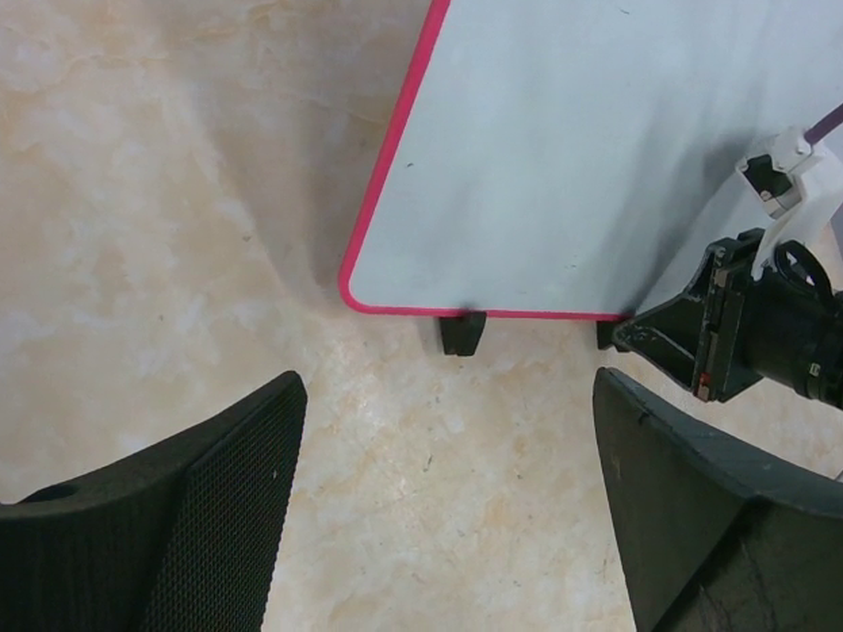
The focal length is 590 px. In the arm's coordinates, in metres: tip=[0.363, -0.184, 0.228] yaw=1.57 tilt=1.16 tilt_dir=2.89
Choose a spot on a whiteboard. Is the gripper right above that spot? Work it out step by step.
Whiteboard: at (593, 96)
Spot straight below the gripper: (263, 412)
Error right in the picture ~ 0.119 m
Error up in the picture ~ 0.154 m
Picture right, in the arm's axes = (cos(yaw), sin(yaw)) = (cos(1.57), sin(1.57)) = (0.001, 1.000)
Picture up, in the arm's axes = (-sin(yaw), cos(yaw)) = (-1.000, 0.001)
Move = error right * picture right + error up * picture up = 0.119 * (0.001, 1.000) + 0.154 * (-1.000, 0.001) = (-0.154, 0.119) m
Goal = tip + move = (0.363, -0.184) + (-0.154, 0.119) = (0.209, -0.065) m
Length of the move = sqrt((-0.154)**2 + 0.119**2) = 0.195 m
Lined up (within 0.02 m)? 0.195 >= 0.02, so no
